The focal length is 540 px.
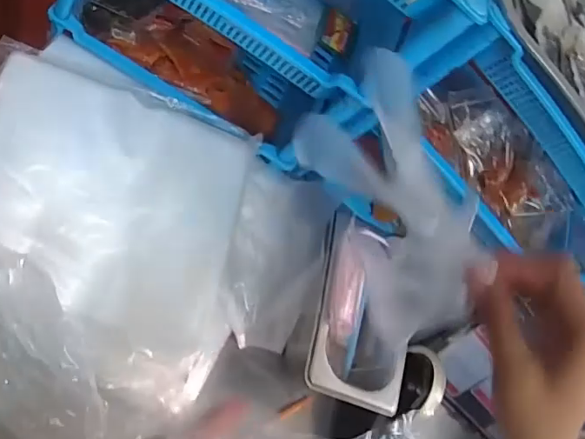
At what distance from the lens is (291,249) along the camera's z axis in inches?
20.65

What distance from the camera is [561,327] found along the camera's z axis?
20.7 cm

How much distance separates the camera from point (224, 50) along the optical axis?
62.9 cm

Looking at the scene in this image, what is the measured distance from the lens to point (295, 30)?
492 millimetres

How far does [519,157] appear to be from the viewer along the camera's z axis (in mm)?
614

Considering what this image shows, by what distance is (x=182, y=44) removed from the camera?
586mm

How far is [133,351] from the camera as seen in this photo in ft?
1.402

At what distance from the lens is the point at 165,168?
0.478 meters

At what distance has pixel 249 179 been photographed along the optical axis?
527 mm
